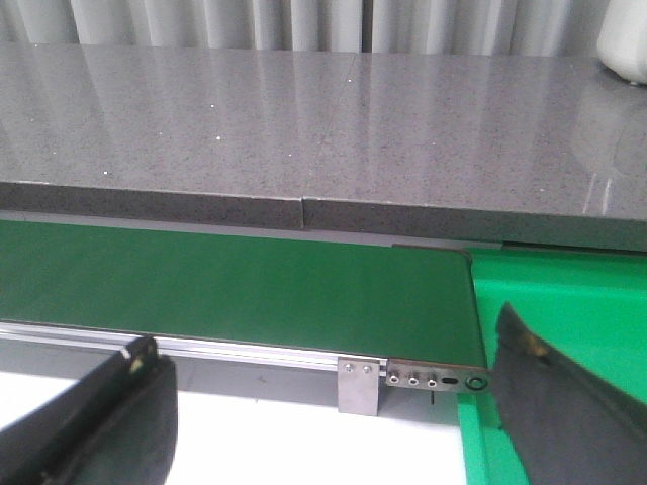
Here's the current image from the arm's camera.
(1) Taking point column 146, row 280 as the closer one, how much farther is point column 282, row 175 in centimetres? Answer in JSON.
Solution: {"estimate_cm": 12.4}
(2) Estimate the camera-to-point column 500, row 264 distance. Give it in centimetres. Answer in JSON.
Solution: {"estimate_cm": 56.1}
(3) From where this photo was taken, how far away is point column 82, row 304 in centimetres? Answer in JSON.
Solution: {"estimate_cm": 44.9}
